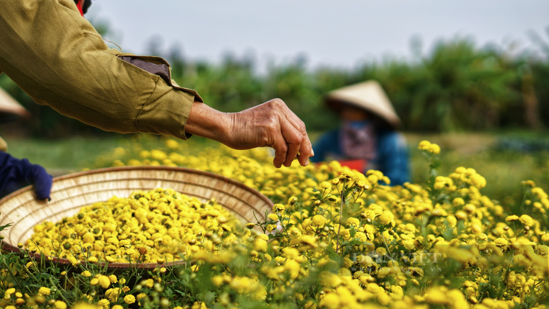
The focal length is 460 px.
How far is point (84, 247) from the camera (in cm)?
106.2
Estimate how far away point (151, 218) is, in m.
1.124
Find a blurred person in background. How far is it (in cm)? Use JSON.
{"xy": [365, 133], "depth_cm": 240.6}
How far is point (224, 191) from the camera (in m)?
1.286
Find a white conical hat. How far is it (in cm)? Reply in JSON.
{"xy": [367, 100], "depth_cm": 243.3}
